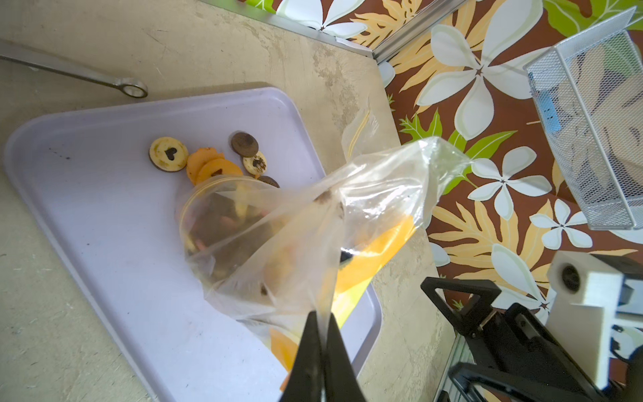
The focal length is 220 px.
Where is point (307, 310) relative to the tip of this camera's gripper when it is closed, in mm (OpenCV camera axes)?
(-5, -4, 5)

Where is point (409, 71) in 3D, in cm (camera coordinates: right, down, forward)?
(23.6, -31.3, 59.0)

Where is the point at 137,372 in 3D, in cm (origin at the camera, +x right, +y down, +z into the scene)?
(-13.9, 12.4, 17.1)

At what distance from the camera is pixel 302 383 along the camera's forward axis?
0.200 ft

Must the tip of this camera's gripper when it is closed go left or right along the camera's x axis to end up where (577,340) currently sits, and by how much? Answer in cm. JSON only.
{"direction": "right", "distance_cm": 20.3}

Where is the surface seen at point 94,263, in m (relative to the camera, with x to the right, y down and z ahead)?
(-0.168, 0.045, 0.167)

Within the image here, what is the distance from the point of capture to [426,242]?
0.575 metres

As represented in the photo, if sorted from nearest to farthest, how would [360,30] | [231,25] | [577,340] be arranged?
[577,340] → [231,25] → [360,30]

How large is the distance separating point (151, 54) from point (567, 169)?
613 mm

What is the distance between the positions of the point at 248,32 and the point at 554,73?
44.6 centimetres

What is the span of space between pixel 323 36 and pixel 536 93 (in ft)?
1.265

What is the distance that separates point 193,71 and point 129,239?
0.574ft

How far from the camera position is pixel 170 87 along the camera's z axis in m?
0.229

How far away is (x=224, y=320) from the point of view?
0.721 ft

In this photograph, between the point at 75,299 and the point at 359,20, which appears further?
the point at 359,20

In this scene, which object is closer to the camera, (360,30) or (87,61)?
(87,61)

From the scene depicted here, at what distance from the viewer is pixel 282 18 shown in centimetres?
38.9

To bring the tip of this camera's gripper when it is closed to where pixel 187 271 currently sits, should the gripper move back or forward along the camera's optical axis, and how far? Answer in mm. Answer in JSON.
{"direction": "forward", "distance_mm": 111}

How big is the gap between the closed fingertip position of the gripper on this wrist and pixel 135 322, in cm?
17.1

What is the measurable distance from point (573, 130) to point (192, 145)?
543 millimetres

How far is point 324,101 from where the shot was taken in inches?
15.50

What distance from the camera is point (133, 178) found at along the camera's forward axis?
0.192 m

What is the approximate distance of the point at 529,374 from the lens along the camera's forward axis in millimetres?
188

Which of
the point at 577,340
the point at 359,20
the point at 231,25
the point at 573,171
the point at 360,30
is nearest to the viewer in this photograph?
the point at 577,340

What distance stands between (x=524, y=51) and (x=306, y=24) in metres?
0.429

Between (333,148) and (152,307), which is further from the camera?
(333,148)

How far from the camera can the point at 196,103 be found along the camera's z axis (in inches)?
9.24
